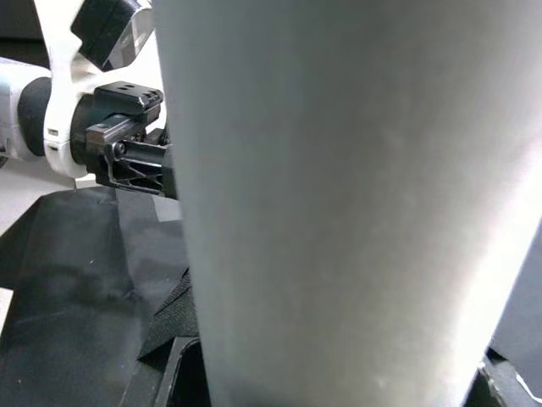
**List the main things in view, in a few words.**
grey tapered object, white and black robotic device, dark surface, black gripper parts

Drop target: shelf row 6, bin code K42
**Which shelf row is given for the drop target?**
The drop target is on shelf row 6.

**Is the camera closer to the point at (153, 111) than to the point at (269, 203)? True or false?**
false

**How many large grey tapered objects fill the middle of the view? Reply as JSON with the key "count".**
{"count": 1}

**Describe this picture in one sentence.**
A smooth grey tapered object fills most of the close-up view, with a white and black robotic device at the upper left and dark surfaces behind it.

